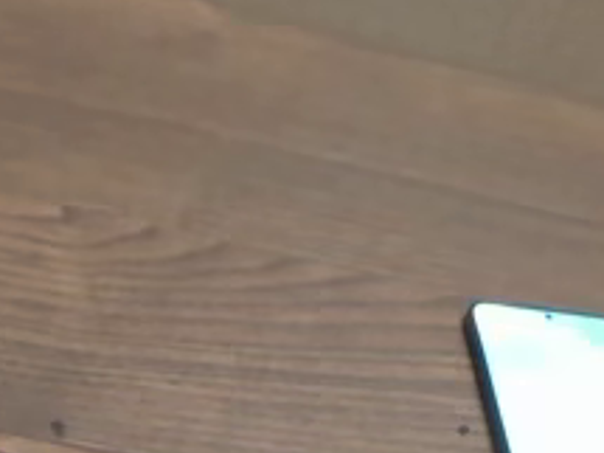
Say how far point 35,316 is from point 181,448. (in mm) A rough figure will do. Reply in plain English. Answer: approx 78 millimeters
Say how far point 557,260 is from point 257,29. (in mm) A rough figure will do. Reply in plain English. Answer: approx 253 millimeters
Say how far point 57,40 is from point 546,125. (in mm) A rough figure will do. Reply in plain English. Answer: approx 295 millimeters
Determine whether point 442,389 is positioned farther from the camera than point 557,260. (yes/no) Answer: no
Estimate depth: point 546,125. (in mm) A rough figure will do. Reply in plain English. Answer: 565 millimeters.
Give me the depth of point 57,40. (in mm) A rough figure will do. Reply in plain English. Answer: 513 millimeters, roughly.
Given point 257,29 and point 35,316, return the one closer to the camera. Reply in plain English. Answer: Point 35,316 sits closer.
